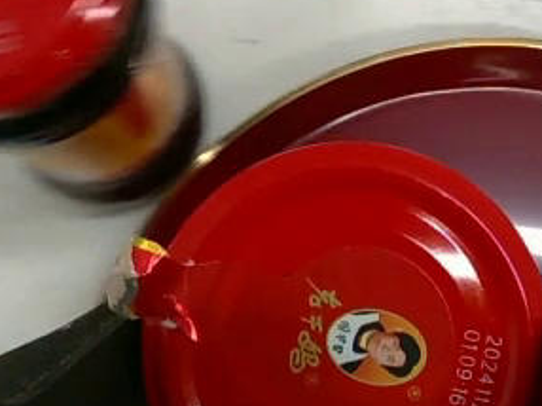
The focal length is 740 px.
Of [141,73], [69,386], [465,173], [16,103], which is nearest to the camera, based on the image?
[69,386]

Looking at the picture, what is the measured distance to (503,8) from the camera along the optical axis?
28.5cm

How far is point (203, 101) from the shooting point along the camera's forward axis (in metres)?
0.276

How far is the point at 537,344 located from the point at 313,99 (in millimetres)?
161

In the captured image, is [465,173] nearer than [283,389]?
No

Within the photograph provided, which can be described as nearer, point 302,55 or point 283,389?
point 283,389

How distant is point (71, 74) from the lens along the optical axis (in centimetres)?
15.3

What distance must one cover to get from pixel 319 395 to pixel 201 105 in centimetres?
17.4

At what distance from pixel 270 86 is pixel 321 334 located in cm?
18.4

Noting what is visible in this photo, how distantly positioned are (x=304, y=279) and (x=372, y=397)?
2.0 centimetres

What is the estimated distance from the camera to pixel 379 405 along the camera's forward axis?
10.9 cm

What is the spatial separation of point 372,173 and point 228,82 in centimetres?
17.7

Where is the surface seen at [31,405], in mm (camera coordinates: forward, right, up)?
(88, -27, -23)

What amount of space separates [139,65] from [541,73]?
15.7 centimetres

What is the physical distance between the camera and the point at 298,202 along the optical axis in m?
0.117

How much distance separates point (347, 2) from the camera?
0.287 metres

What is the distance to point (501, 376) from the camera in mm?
108

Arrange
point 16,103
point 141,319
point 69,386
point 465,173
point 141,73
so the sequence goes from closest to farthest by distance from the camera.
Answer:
point 69,386 → point 141,319 → point 16,103 → point 141,73 → point 465,173

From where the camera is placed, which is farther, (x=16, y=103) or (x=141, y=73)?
(x=141, y=73)

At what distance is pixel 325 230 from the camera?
11.5cm

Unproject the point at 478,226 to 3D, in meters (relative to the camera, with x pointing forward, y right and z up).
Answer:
(0.112, 0.032, -0.004)

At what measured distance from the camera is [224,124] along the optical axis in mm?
282

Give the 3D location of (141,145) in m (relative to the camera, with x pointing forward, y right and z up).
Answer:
(0.222, -0.037, 0.017)
